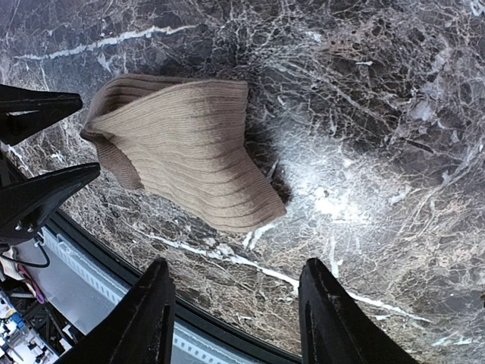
[request] Would a left-to-right scan of this photo reach the bare marble before the tan ribbed sock at (167, 134)?
[reply] no
[request] If the arm was aimed at the bare marble but stopped at the tan ribbed sock at (167, 134), on which side of its target did it miss, left or right?
[reply] left
